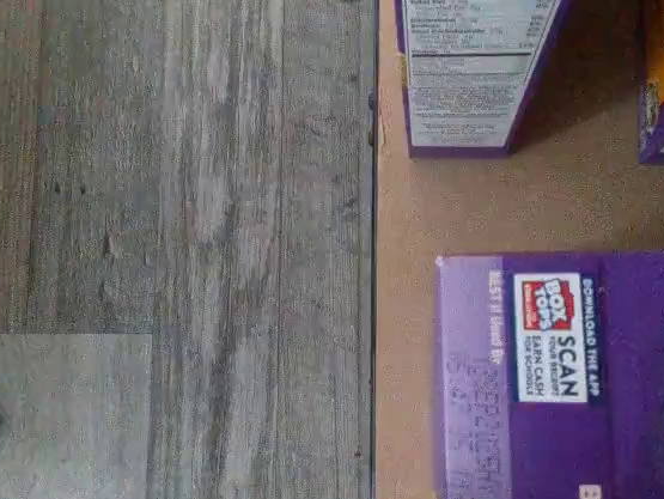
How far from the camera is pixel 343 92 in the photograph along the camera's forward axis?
1.433 ft

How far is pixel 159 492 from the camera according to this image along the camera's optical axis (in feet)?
1.369

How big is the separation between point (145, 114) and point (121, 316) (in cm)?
12.5

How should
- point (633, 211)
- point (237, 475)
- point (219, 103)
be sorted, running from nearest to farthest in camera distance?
point (633, 211) < point (237, 475) < point (219, 103)

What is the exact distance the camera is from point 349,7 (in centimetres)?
44.3

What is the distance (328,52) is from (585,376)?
1.116ft

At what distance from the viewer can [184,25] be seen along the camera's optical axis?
0.454m

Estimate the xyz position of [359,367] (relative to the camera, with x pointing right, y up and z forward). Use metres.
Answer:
(0.016, -0.068, 0.414)

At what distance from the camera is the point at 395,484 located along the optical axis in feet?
1.107

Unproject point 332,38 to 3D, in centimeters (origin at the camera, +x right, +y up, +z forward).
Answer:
(0.0, 12.9, 44.2)

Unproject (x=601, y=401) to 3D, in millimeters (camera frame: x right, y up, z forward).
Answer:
(51, -29, 137)

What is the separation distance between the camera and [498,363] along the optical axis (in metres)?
0.141

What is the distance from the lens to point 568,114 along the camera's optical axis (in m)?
0.346

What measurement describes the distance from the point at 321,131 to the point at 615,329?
0.315m

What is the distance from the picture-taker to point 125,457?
42.3cm

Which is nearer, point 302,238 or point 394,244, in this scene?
point 394,244

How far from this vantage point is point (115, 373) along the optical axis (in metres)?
0.430

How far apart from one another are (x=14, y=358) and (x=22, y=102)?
0.160 m

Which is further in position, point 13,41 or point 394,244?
point 13,41

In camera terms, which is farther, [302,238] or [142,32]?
[142,32]

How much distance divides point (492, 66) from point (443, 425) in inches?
5.25

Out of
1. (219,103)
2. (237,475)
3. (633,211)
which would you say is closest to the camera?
(633,211)

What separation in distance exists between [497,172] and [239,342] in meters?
0.179
